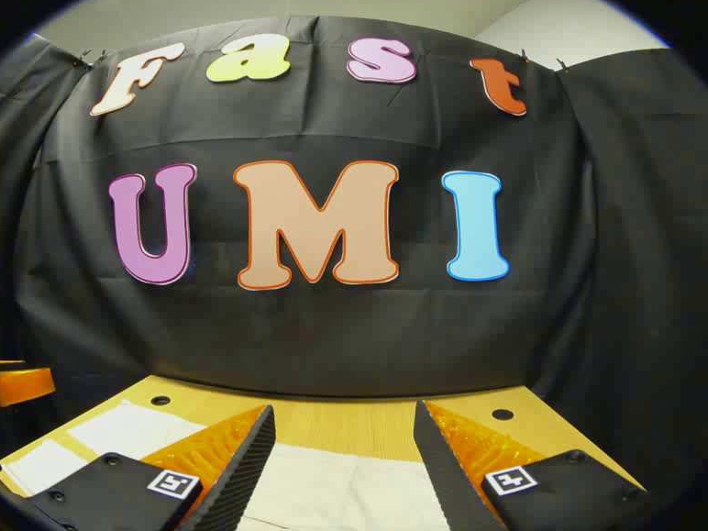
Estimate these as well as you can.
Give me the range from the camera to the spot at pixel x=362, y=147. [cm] 60.6 centimeters
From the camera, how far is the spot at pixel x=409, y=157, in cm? 62.1 centimeters
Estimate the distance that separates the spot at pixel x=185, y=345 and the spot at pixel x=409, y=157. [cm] 74.1 centimeters
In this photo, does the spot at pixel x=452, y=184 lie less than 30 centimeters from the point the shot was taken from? no
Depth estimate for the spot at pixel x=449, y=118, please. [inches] 24.8 inches
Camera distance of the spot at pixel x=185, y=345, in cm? 62.1 centimeters
